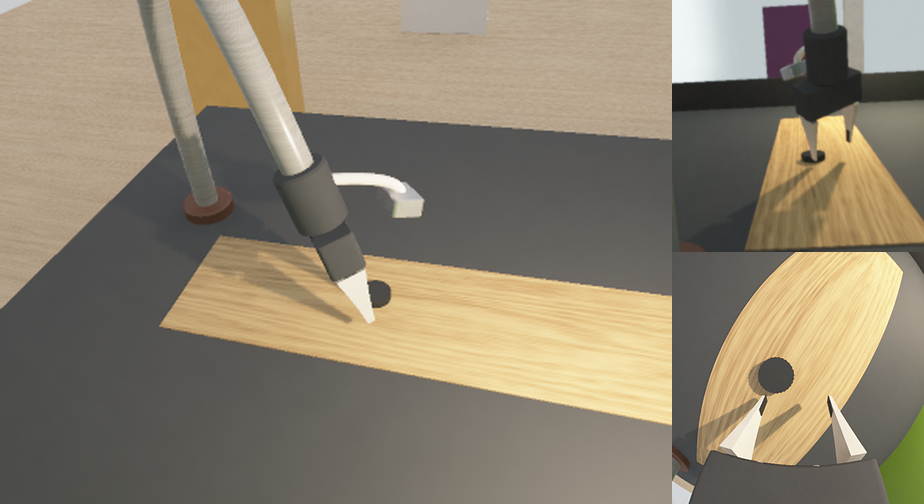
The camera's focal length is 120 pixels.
Depth-wise, of point <896, 442> and point <801, 256>, the nearer is point <801, 256>.
Depth-wise, of point <748, 334> and point <918, 383>, the nearer is point <748, 334>.
The cap at <776, 375> has a depth from the camera of 143 millimetres.
From where the picture was taken, point <883, 273> is about 137 millimetres away.
Relative to the camera, point <852, 254> sits at a depth of 121 millimetres.
Seen from the camera, point <718, 338> lies at a depth of 131 millimetres.
As the crow flies, point <852, 254> to the cap at <776, 375> is 261 millimetres.
